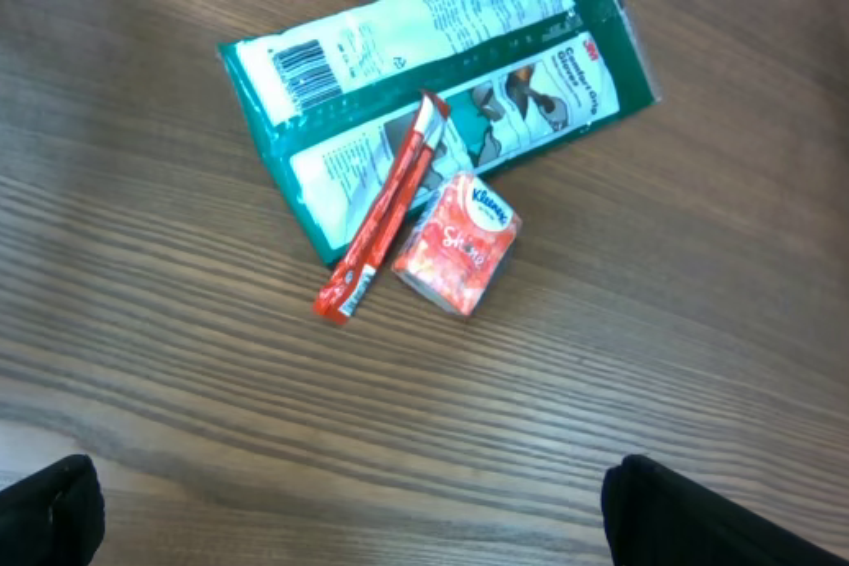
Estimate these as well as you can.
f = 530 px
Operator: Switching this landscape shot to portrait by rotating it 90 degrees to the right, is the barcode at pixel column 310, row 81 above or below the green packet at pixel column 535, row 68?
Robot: Above
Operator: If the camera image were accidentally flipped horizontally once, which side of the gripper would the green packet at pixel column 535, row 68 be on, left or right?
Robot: Left
